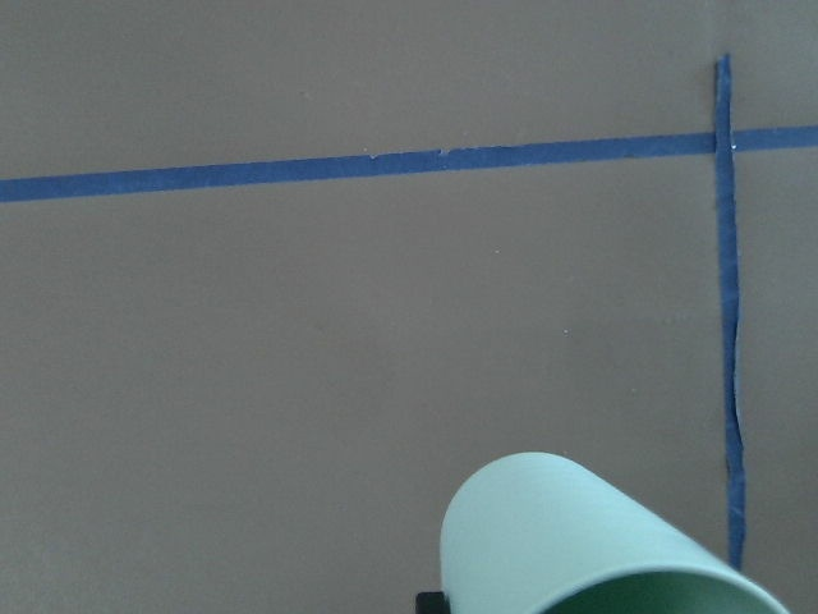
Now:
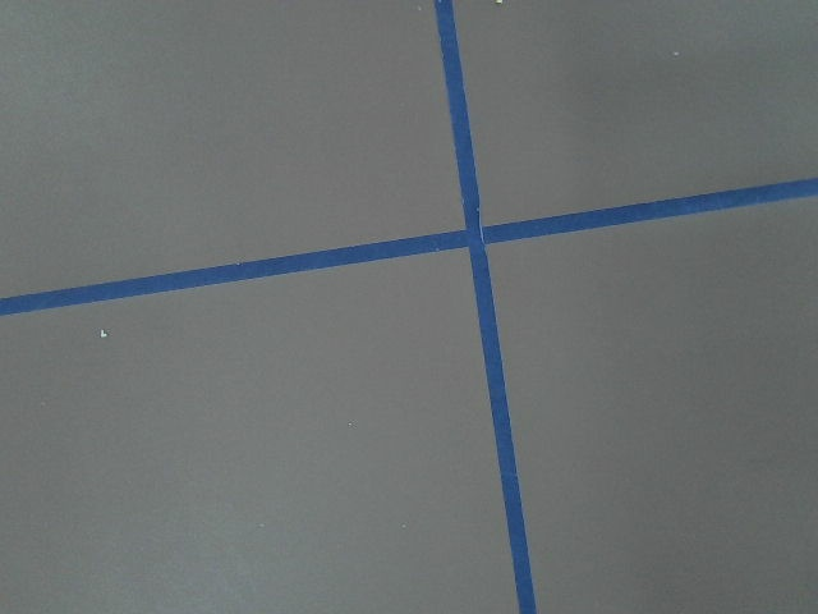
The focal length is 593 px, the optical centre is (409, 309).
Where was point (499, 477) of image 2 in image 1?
out of view
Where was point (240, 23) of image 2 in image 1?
out of view
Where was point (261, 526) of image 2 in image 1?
out of view
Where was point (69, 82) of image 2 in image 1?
out of view
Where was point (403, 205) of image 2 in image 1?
out of view
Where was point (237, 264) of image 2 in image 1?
out of view
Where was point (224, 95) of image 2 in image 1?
out of view
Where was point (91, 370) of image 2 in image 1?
out of view
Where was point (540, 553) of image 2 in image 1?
out of view
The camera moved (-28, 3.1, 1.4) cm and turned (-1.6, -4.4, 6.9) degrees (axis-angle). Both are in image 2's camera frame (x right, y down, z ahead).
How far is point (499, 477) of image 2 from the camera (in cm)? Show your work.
Same point in image 1: out of view, so can't triangulate
Estimated depth ≈ 34.9 cm
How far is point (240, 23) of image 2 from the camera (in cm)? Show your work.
Same point in image 1: out of view, so can't triangulate
Estimated depth ≈ 33.7 cm
